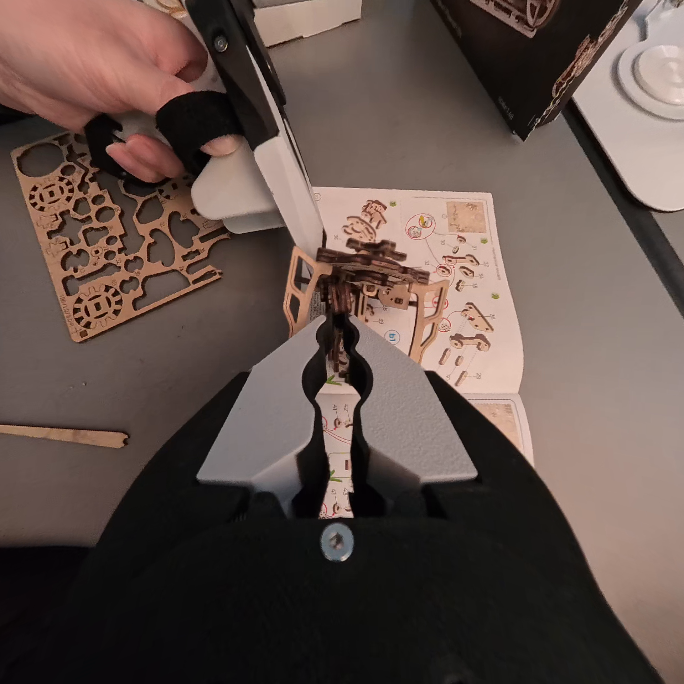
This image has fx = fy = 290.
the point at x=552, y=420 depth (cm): 18.0
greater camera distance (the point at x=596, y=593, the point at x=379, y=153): point at x=379, y=153
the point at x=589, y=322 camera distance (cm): 19.6
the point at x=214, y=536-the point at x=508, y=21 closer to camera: point at x=214, y=536
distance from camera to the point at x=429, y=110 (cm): 23.5
